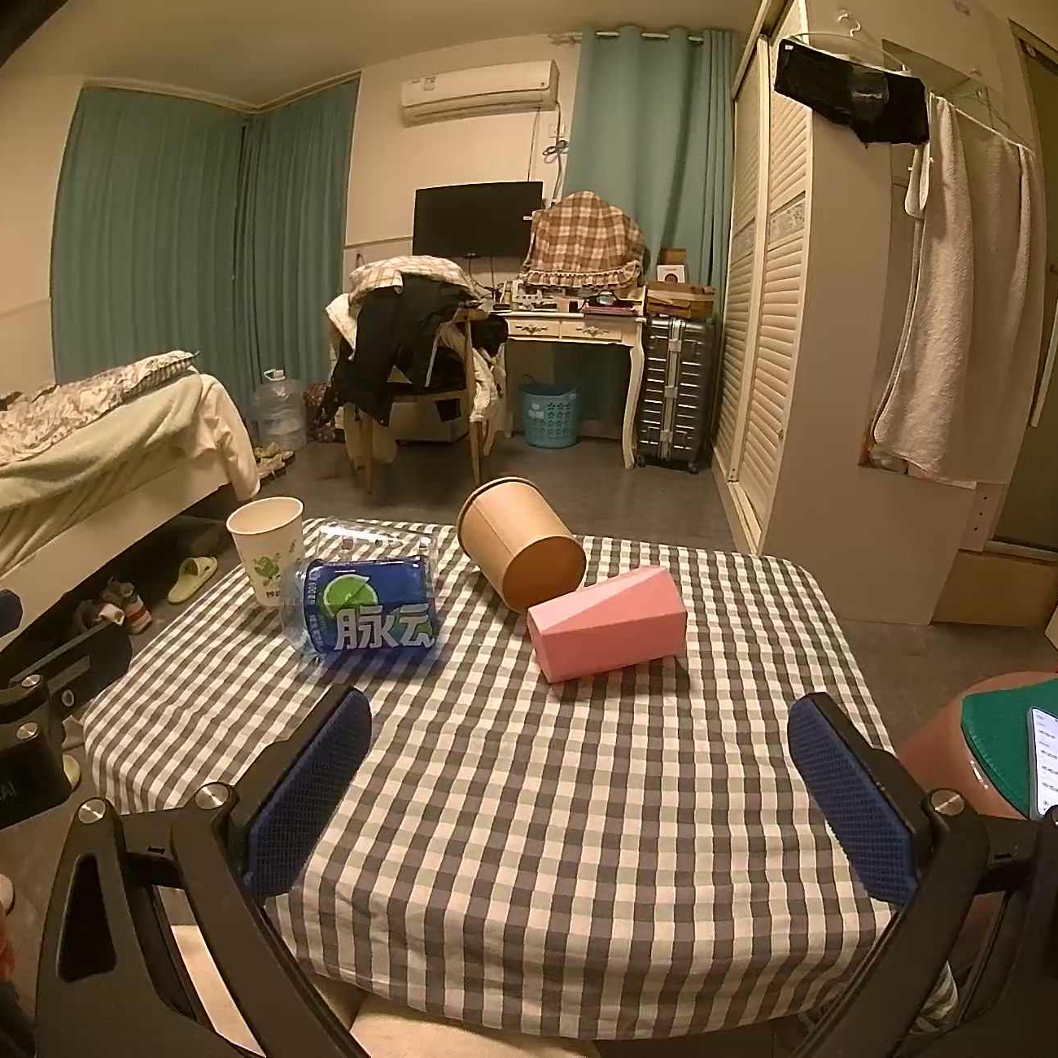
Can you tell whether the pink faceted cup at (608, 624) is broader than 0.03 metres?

yes

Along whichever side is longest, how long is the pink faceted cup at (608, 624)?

10.0 centimetres

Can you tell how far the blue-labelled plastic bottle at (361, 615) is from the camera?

30.7 centimetres

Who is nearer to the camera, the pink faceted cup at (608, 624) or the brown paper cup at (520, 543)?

the pink faceted cup

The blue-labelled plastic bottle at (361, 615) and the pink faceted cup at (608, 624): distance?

16.2 centimetres

